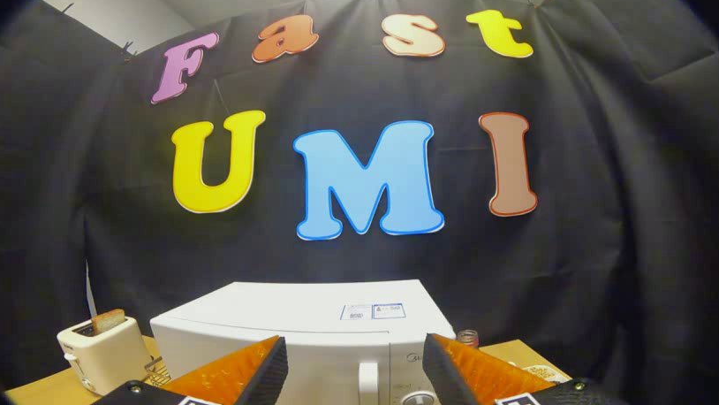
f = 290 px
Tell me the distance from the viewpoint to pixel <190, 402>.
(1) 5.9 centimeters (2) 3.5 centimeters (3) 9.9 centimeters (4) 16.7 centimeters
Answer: (1)
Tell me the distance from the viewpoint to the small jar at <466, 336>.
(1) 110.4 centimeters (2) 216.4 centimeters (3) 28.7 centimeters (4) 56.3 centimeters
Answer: (3)
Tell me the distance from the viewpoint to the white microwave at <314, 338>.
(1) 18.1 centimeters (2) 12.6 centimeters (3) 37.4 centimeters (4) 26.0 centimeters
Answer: (4)
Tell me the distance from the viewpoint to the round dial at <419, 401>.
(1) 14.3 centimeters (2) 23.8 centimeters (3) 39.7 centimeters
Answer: (2)
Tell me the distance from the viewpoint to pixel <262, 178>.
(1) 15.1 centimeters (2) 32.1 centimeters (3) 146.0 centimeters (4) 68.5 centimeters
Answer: (4)
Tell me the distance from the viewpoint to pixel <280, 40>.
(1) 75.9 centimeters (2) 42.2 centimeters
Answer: (1)
